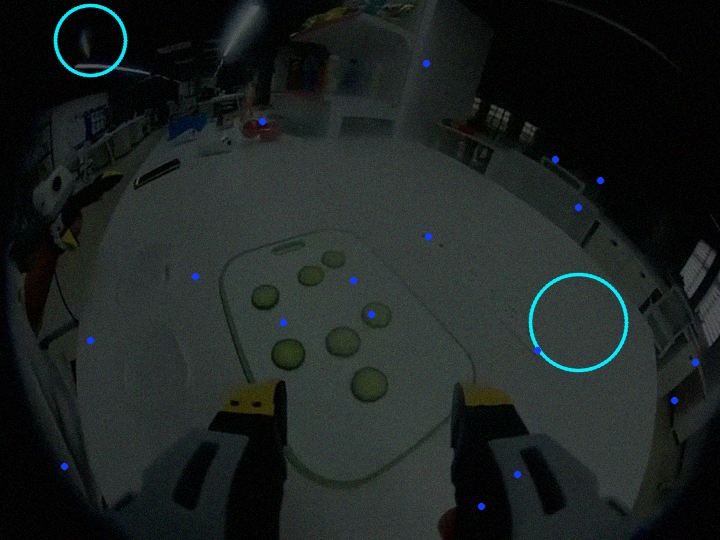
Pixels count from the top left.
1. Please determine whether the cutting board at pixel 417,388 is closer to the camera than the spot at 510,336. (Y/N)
Y
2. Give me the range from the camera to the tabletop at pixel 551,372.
approximately 23.0 centimeters
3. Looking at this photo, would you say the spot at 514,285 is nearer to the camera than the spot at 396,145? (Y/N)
Y
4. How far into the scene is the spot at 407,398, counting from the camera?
approximately 19.0 centimeters
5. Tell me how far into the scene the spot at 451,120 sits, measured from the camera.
approximately 212.8 centimeters
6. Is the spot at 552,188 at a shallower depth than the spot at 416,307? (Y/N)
N
